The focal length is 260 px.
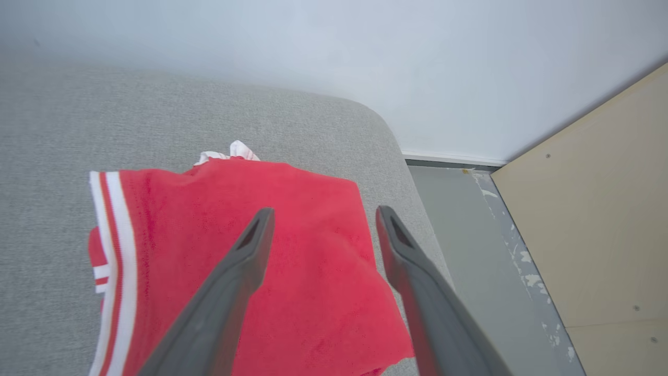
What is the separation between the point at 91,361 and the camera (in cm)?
15.4

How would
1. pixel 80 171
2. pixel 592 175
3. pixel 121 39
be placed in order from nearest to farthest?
pixel 80 171 → pixel 121 39 → pixel 592 175

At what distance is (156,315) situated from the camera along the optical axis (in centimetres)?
13.9

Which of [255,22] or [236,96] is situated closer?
[236,96]

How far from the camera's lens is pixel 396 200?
13.26 inches

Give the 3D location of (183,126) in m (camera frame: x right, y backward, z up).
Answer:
(-0.153, -0.261, 0.062)

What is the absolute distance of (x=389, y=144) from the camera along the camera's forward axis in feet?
1.361

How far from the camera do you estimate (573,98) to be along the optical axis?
2.328ft

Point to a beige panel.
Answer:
[600, 208]

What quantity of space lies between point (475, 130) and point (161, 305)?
857 mm

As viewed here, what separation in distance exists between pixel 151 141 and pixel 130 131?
21mm

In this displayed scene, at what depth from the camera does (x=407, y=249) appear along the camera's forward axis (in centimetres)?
8.3

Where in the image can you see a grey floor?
(469, 251)

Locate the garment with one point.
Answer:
[292, 251]

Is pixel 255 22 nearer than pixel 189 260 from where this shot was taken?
No

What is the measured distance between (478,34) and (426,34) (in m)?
0.113

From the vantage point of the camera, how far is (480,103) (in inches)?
26.22

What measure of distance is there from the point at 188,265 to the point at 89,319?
87 millimetres

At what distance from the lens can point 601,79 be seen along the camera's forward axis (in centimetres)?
65.1

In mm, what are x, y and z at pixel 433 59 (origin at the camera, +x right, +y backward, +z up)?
(209, -523, 262)
